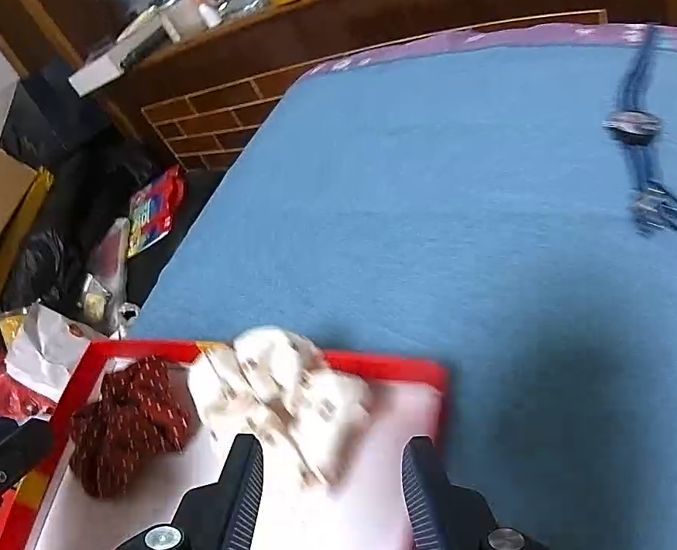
**Question:** Tell me: point (38, 442) or point (91, 140), which is nearer the camera?
**Answer:** point (38, 442)

**Question:** Checking: how far is point (321, 537) from my camera right now (centimetres)? Round it.
**Answer:** 20 cm

**Question:** Tell me the distance from the camera to point (207, 307). (in centimetres) Round it.
**Answer:** 36 cm

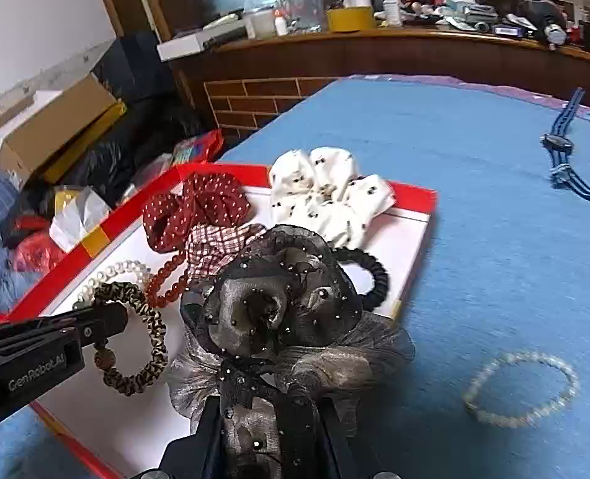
**Question:** Tell me: point (28, 429) or point (94, 84), which is nearer the camera?
**Answer:** point (28, 429)

**Question:** Checking: how far is point (446, 405) from my camera right now (centimetres)? Round it.
**Answer:** 17 cm

**Question:** Tell me the distance from the camera to point (240, 25). (in centimetres) Round it.
**Answer:** 100 cm

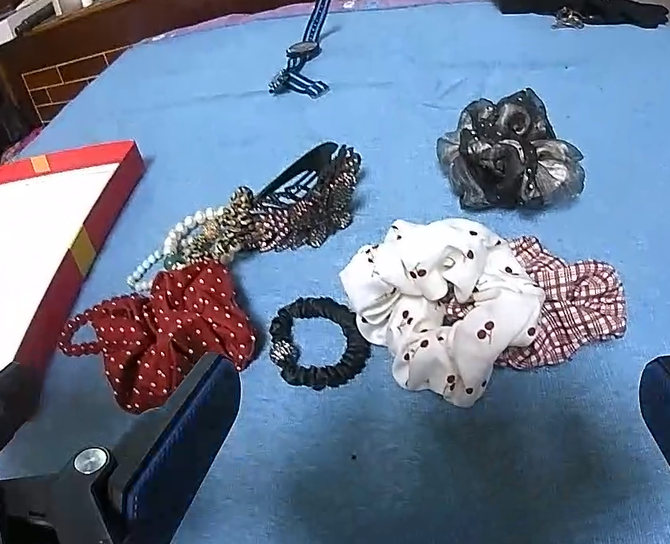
**Question:** Tell me: point (54, 241) or point (305, 250), which is nearer the camera?
**Answer:** point (305, 250)

**Question:** Checking: how far is point (624, 251) from my camera right now (centimetres)? Round it.
**Answer:** 25 cm

**Question:** Tell me the distance from the camera to point (424, 276). (in centimetres) Round it.
**Answer:** 20 cm

